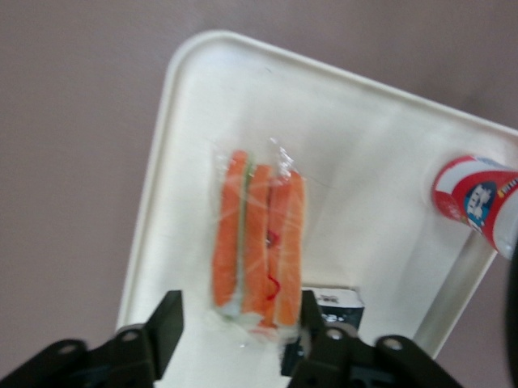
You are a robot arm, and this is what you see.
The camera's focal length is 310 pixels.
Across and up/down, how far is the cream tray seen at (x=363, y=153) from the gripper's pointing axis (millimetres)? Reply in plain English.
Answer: The in-plane displacement from the gripper axis to the cream tray seen at (x=363, y=153) amounts to 81 millimetres to the right and 73 millimetres up.
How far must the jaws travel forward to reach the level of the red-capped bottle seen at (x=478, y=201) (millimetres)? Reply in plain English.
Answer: In the pointing direction, the distance still to close between the jaws and the red-capped bottle seen at (x=478, y=201) is 41 millimetres.
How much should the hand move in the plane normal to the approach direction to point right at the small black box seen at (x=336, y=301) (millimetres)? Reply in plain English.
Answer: Aligning the claw with the small black box seen at (x=336, y=301) in the end effector's frame takes 65 millimetres to the right and 37 millimetres down.
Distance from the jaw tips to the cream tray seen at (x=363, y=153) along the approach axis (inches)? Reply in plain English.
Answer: Projected onto the approach axis, the distance from the fingertips to the cream tray seen at (x=363, y=153) comes to 3.0 inches.
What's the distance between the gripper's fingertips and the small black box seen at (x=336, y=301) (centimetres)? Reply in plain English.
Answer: The straight-line distance between the gripper tips and the small black box seen at (x=336, y=301) is 10.6 centimetres.
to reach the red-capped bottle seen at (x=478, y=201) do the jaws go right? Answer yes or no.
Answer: Yes.
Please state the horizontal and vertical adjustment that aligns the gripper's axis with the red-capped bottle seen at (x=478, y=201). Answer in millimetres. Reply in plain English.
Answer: Aligning the claw with the red-capped bottle seen at (x=478, y=201) in the gripper frame takes 142 millimetres to the right and 44 millimetres up.
